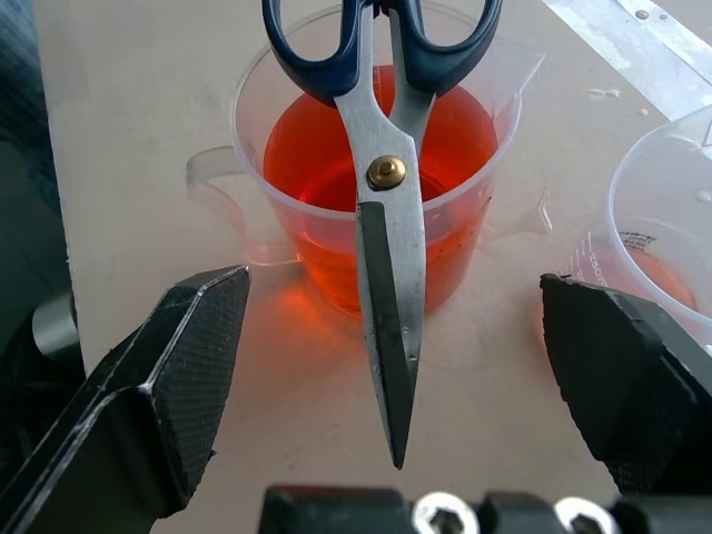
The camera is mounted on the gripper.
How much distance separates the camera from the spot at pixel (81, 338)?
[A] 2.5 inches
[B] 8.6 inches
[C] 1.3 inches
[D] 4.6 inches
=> B
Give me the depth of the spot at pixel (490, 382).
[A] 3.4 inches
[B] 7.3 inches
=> B
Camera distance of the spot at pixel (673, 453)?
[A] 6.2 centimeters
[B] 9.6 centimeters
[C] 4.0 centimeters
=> A
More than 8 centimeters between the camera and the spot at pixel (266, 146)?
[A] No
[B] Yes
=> B
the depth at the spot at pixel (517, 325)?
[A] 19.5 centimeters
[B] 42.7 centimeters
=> A
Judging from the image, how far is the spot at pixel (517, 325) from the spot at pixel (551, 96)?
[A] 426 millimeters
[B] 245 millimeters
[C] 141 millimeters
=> C
